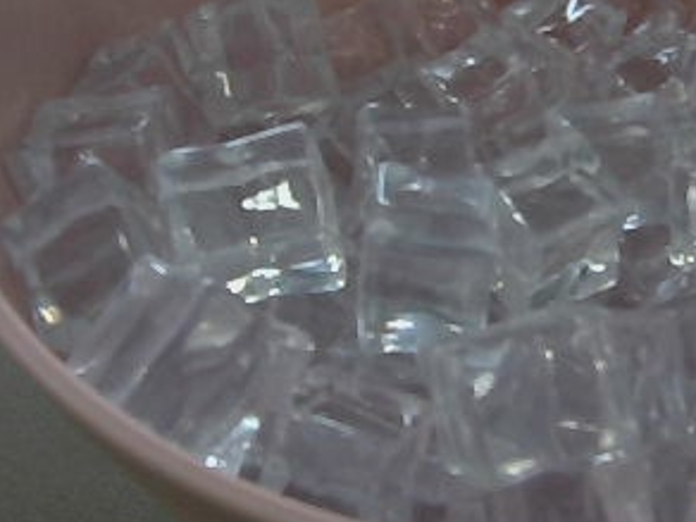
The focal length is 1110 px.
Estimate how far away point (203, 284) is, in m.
0.166
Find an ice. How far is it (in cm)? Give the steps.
Position in the image: (77, 239)
Edges: (29, 293), (131, 186)
Size in the image = √((131 − 29)² + (293 − 186)²) = 148 px
Actual size ≈ 2.3 cm
Distance from the camera = focal length × actual size / size in the image = 1110 × 2.3 / 148 = 17.2 cm
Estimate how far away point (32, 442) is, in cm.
23.4
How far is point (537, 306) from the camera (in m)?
0.188
